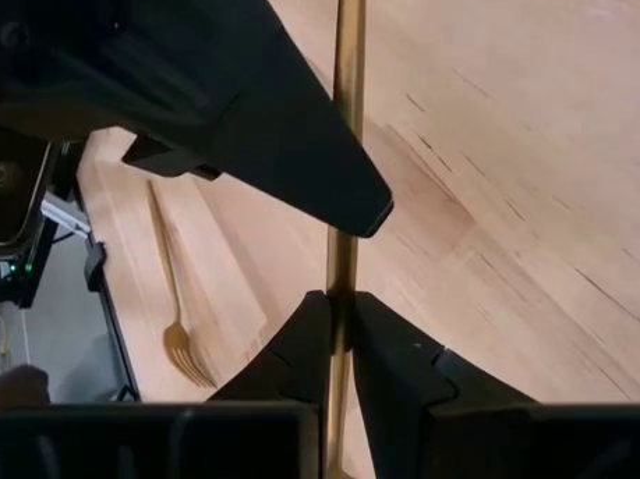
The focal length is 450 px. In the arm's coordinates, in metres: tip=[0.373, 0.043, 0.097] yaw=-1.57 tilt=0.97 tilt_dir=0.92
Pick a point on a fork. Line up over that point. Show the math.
Fork: pixel (177, 346)
Going straight down, the gripper lands at: (527, 307)
Gap right in the picture ≈ -0.262 m
Gap up in the picture ≈ -0.031 m
Picture right, in the arm's axes = (cos(yaw), sin(yaw)) = (cos(-1.57), sin(-1.57)) = (0.001, -1.000)
Picture up, in the arm's axes = (-sin(yaw), cos(yaw)) = (1.000, 0.001)
Move = gap right × picture right + gap up × picture up = -0.262 × (0.001, -1.000) + (-0.031) × (1.000, 0.001) = (-0.031, 0.262) m
Target = tip + move = (0.373, 0.043) + (-0.031, 0.262) = (0.342, 0.305) m
Length of the move = √((-0.031)² + 0.262²) = 0.264 m
Lined up before the move (within 0.02 m)? 0.264 ≥ 0.02, so no
